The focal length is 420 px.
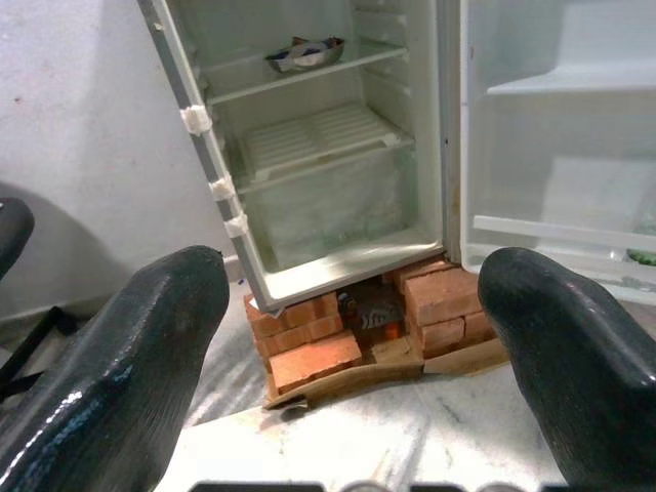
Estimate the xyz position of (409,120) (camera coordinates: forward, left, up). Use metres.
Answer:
(0.865, -0.167, 0.260)

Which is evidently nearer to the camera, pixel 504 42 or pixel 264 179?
pixel 504 42

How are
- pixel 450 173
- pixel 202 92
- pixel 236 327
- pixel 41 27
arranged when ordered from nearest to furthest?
pixel 202 92 → pixel 450 173 → pixel 41 27 → pixel 236 327

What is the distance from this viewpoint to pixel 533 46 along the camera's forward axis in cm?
59.4

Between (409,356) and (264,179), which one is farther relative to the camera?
(409,356)

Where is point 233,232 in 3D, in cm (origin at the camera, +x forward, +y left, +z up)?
(76.8, 17.8, 2.4)

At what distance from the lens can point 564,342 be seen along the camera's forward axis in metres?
0.072

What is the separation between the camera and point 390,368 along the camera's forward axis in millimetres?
925

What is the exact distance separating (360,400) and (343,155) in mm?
542

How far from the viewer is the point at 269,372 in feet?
3.358

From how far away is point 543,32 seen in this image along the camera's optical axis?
580 millimetres

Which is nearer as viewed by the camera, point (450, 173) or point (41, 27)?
point (450, 173)

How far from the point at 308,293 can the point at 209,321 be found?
0.820 meters

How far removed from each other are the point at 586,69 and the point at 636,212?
0.236 m

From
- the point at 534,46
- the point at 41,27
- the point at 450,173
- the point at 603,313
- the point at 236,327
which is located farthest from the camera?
the point at 236,327

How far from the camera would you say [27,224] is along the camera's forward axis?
0.942 m

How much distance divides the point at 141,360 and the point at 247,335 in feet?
3.711

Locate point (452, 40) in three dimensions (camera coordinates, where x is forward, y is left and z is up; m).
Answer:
(0.627, -0.187, 0.311)

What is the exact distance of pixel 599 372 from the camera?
2.52 inches

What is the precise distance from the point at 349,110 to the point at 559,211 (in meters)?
0.521

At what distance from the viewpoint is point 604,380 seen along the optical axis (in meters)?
0.063

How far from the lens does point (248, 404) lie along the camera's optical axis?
97.9cm

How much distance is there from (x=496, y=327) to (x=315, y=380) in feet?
2.948
